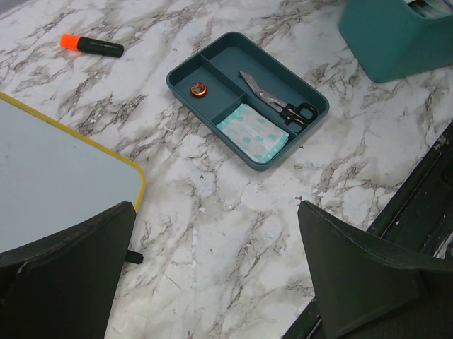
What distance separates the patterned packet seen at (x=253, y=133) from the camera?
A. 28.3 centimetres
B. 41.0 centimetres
B
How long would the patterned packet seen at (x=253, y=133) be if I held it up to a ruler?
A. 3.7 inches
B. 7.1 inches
A
